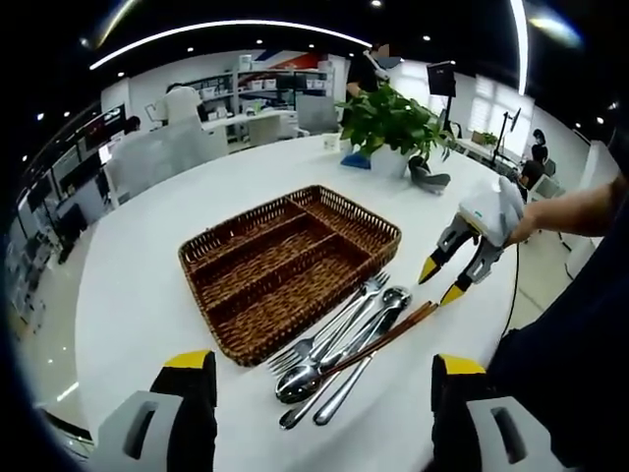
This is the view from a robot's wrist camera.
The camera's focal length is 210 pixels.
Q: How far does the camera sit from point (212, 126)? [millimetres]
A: 1774 mm from the camera.
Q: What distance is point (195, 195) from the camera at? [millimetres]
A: It's 547 mm away.
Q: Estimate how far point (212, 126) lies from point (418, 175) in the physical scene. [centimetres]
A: Roughly 231.4 cm in a straight line.
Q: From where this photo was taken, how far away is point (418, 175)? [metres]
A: I'd say 0.627 m.
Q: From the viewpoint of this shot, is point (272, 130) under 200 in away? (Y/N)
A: Y.
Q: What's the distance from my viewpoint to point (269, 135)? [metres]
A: The depth is 2.267 m.
